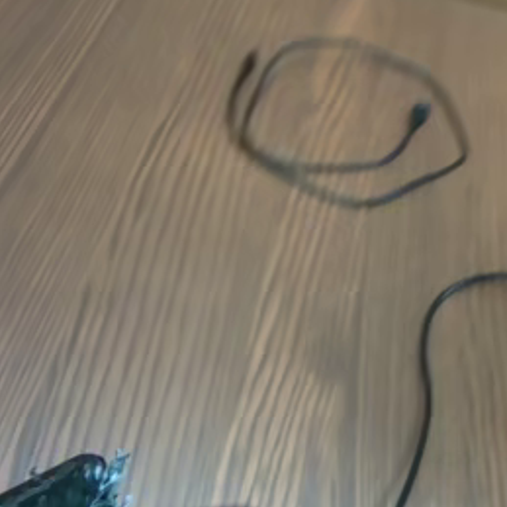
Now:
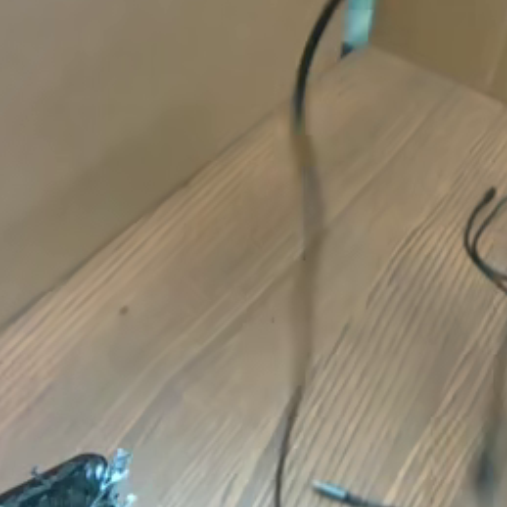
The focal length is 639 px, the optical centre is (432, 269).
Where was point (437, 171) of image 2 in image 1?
[169, 43]
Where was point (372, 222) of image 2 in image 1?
[90, 134]
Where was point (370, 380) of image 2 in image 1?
[143, 361]
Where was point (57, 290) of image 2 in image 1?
out of view
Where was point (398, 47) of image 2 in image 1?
out of view
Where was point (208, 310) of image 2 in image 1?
out of view
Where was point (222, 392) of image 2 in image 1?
out of view
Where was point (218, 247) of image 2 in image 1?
out of view
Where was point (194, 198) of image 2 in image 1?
out of view
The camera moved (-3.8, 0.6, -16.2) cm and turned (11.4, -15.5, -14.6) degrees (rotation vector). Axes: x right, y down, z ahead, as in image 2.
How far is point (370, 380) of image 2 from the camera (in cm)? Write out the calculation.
In image 1: (143, 361)
Lens distortion: small
With the camera's turn undone = (143, 361) rotated by (-11.4, 15.5, 14.6) degrees = (296, 429)
Shift in x = 296 - 370 = -74 px
Pixels from centre = 296 - 432 = -136 px
Depth = (focal length * move right - pixels from centre * move ahead) / shift = (639 * (-3.8) - (-136) * (-16.2)) / (-74) = (-2428.2 - 2203.2) / (-74) = -4631.4 / (-74) = 62.6 cm
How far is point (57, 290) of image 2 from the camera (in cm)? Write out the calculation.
In image 1: out of view, so can't triangulate
Depth by eye ~ 60.9 cm
